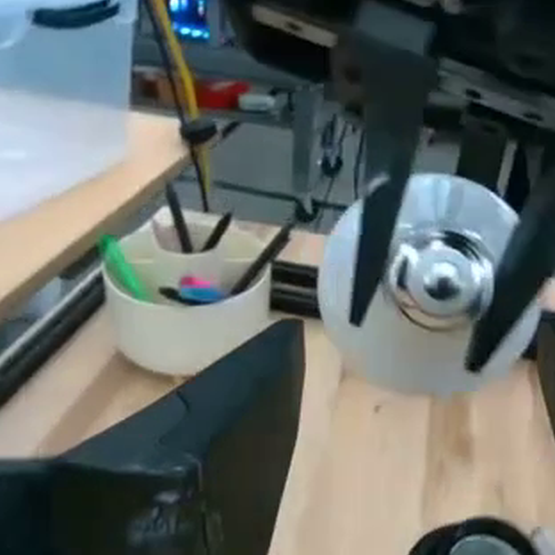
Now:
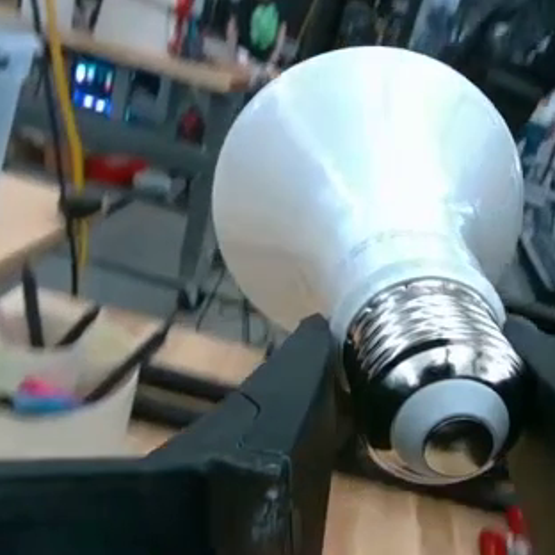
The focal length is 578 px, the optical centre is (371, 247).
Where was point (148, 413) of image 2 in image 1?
[283, 303]
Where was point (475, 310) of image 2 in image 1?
moved
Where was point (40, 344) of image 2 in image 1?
[189, 249]
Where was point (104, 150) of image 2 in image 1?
[206, 76]
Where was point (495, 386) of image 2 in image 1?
moved
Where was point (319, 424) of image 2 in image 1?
on the gripper
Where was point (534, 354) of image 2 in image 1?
on the gripper
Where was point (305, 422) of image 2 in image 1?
on the gripper
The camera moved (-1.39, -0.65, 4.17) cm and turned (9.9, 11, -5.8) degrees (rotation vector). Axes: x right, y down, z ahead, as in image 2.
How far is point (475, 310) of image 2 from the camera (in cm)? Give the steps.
Match in image 1: it moved, so can't triangulate
Estimated depth ≈ 11.4 cm
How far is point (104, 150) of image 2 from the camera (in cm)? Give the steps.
Match in image 1: (206, 76)
Lens distortion: small
Without the rotation = (206, 76) rotated by (-9.9, -11, 5.8) degrees = (101, 150)
Disparity in x = 101 - 104 = -3 px, too small to triangulate
Estimated depth ≈ 214.2 cm
